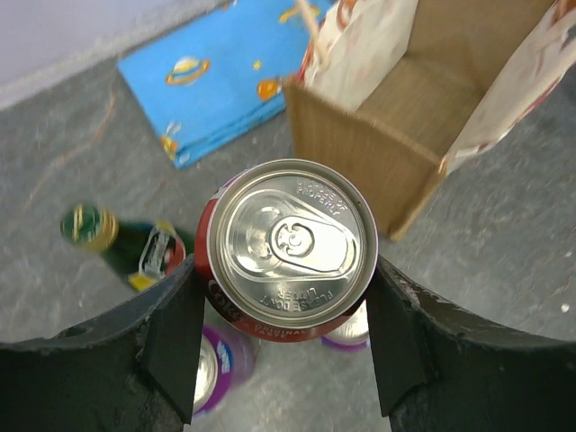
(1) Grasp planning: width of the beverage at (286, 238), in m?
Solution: Close to 0.060 metres.
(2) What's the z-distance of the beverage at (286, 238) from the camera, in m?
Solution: It's about 0.114 metres away.
